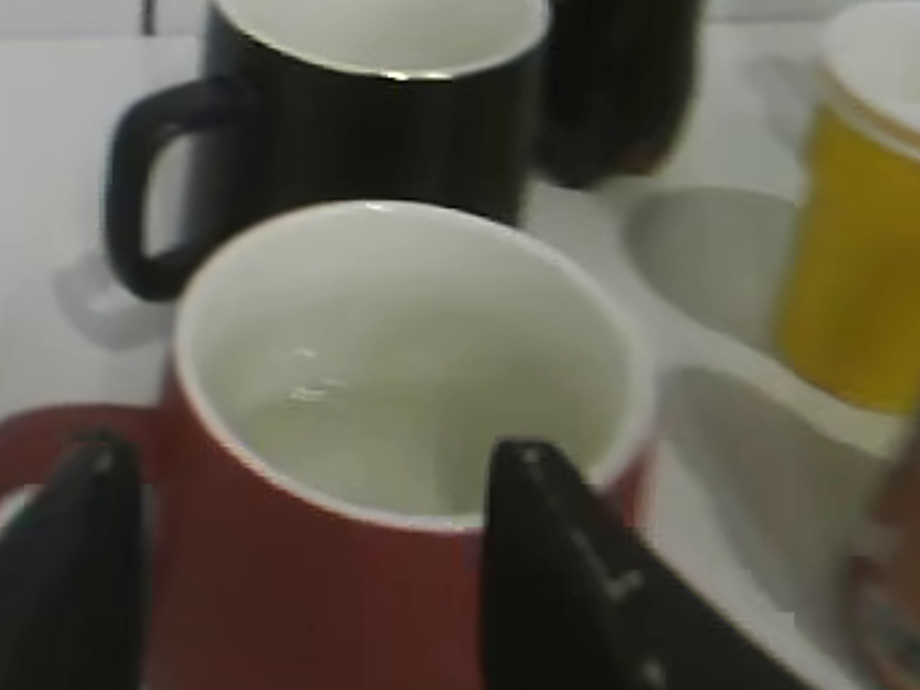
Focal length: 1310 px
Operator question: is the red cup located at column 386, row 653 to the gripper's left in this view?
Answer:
no
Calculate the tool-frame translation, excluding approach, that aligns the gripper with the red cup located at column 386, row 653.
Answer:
1.2 centimeters to the right; 5.1 centimeters down
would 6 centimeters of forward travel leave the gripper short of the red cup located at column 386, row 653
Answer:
no
